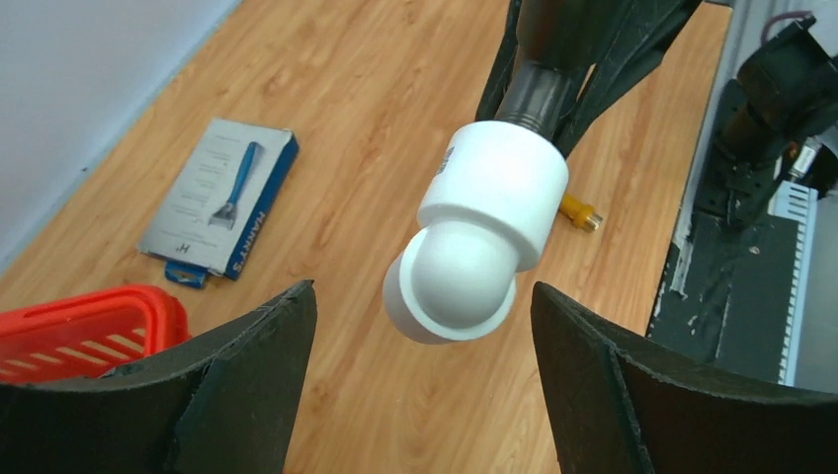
(1) How far forward is the yellow valve, measured from the fingertips along where the gripper points?
1) 0.340m
2) 0.488m
3) 0.237m
Solution: 3)
(2) Is the gap between the fingertips and the white elbow fitting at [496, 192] smaller than 0.08m?
1) No
2) Yes
Solution: 2)
(3) The yellow valve, left or right of the fingertips, and how much?
1) 0.161m right
2) 0.161m left
Solution: 1)
